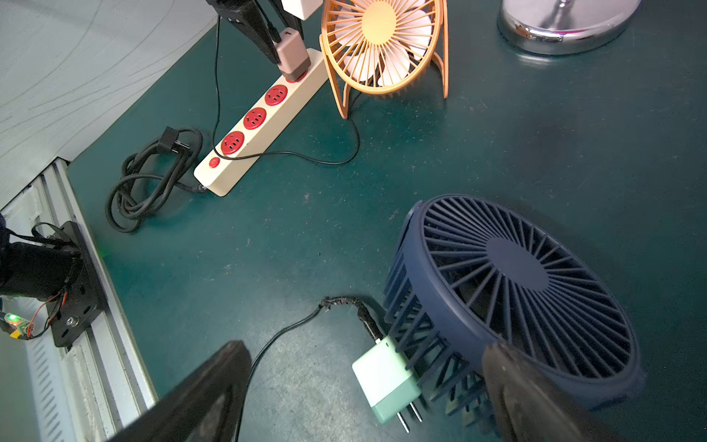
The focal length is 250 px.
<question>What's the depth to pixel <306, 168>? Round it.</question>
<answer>34 centimetres.</answer>
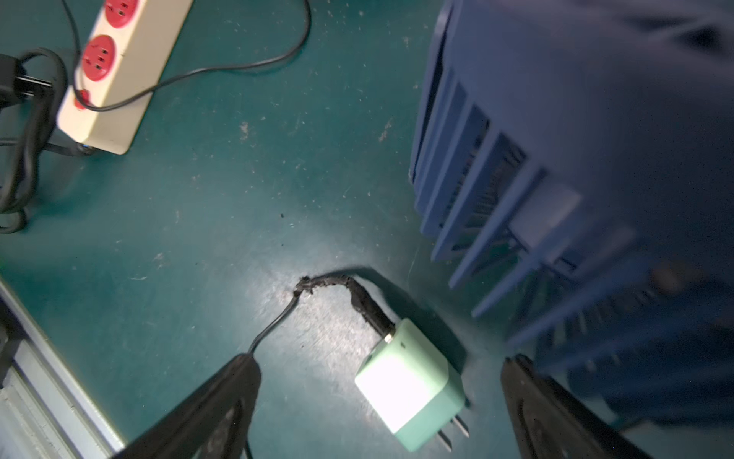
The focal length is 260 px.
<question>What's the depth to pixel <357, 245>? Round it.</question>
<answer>18 centimetres.</answer>
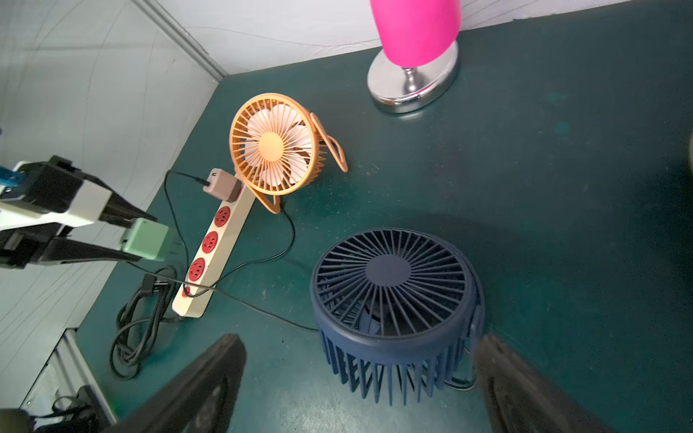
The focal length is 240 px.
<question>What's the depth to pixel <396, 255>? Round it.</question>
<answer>22 centimetres.</answer>
